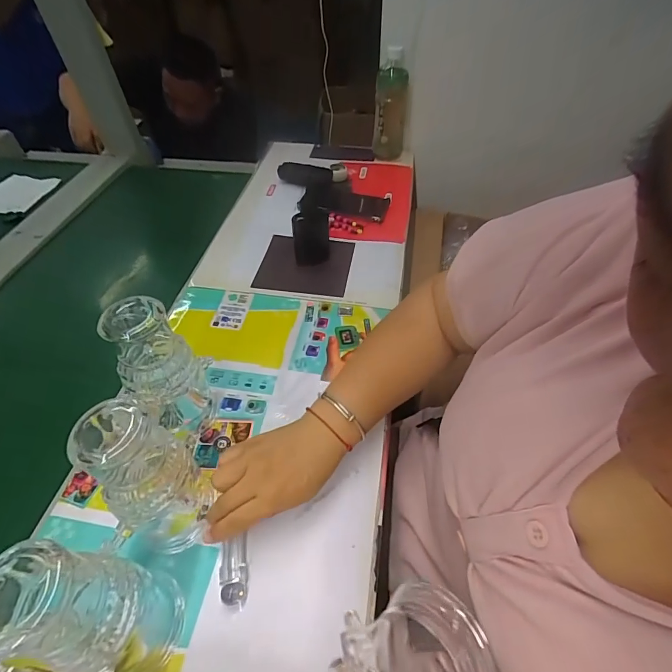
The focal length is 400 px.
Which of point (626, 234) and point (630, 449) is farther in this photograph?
point (626, 234)

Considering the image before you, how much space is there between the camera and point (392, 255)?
26.87 inches

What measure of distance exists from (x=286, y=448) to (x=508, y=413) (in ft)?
0.65

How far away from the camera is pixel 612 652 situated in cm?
20.4

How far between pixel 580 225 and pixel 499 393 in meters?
0.12

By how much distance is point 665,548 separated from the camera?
208 mm

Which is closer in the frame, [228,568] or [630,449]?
[630,449]

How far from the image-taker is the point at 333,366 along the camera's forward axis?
20.55 inches

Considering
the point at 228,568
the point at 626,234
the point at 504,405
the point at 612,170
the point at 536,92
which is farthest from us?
the point at 612,170

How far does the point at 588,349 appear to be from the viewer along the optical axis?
0.24 m

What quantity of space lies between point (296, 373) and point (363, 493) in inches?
6.73

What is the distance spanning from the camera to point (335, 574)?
37.1 cm

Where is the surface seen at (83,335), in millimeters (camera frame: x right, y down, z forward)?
(-480, -2, 756)

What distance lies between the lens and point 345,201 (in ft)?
2.68

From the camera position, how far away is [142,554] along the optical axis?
1.220 feet

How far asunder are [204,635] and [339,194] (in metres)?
0.74

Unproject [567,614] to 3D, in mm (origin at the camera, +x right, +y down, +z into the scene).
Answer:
(131, 158, 225)

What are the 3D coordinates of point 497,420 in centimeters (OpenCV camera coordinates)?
(11.5, 6.1, 28.3)

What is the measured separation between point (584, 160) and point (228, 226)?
1006mm

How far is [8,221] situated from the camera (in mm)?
780

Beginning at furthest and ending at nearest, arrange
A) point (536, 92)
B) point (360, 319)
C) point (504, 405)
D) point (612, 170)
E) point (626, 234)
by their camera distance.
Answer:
1. point (612, 170)
2. point (536, 92)
3. point (360, 319)
4. point (504, 405)
5. point (626, 234)

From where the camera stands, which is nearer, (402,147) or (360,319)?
(360,319)

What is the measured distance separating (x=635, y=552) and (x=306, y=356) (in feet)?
1.27
